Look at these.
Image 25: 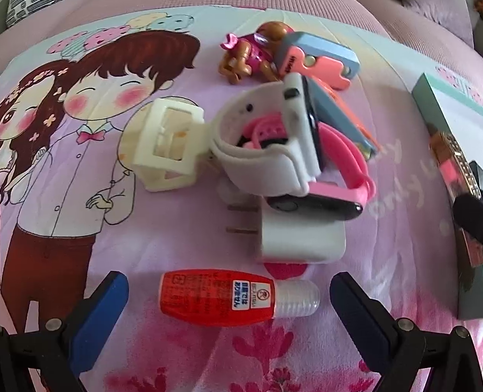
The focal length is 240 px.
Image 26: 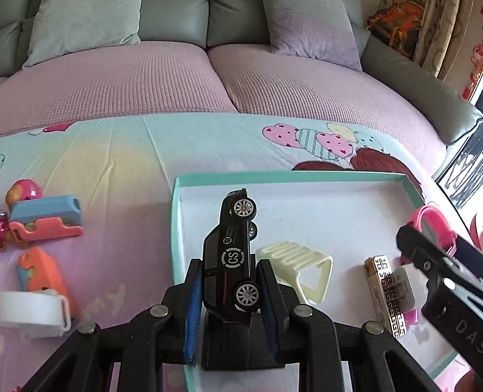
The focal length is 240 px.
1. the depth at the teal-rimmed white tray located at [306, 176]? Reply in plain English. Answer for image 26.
Roughly 23.4 cm.
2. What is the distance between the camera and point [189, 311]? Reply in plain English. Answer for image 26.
The camera is 7.8 cm from point [189, 311].
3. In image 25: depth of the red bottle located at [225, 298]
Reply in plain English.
Close to 9.7 cm.
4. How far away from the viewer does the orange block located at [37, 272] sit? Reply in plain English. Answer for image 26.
It's about 12.9 cm away.
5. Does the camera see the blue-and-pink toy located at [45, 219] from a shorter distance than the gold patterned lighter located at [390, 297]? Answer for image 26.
yes
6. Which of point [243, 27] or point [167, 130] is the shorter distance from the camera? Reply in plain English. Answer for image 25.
Point [167, 130] is in front.
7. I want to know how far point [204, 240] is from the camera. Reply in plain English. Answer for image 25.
That's 12.6 cm.
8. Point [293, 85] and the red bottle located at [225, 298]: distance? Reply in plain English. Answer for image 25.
Looks like 9.0 cm.
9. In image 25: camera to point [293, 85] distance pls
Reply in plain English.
Approximately 7.9 cm.
